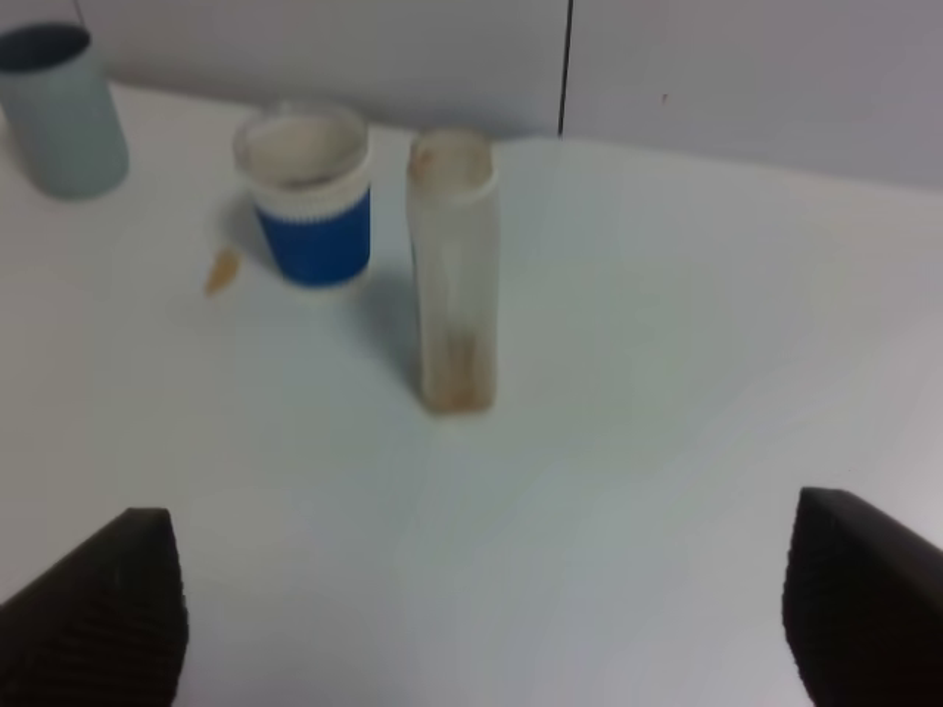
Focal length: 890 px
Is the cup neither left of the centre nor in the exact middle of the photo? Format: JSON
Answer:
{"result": "no"}
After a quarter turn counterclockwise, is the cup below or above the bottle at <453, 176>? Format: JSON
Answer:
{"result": "below"}
